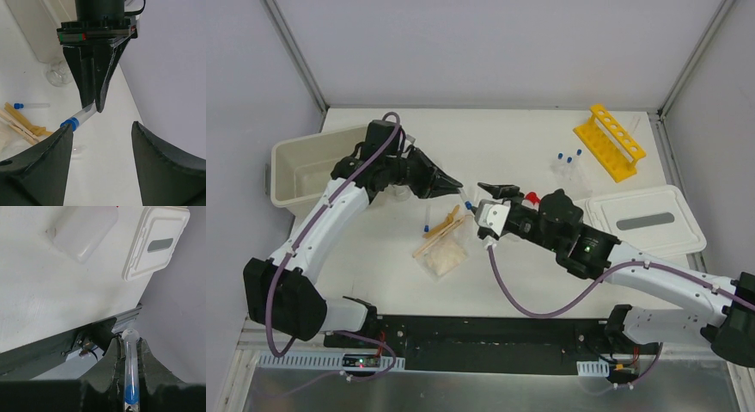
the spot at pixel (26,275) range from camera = 34.8cm
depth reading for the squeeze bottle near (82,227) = 32.5cm
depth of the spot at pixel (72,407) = 3.1cm
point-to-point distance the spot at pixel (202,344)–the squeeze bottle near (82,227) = 66.3cm
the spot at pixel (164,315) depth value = 83.9cm
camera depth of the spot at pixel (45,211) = 31.0cm
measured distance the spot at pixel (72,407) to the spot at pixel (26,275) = 34.3cm
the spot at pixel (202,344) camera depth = 76.3cm
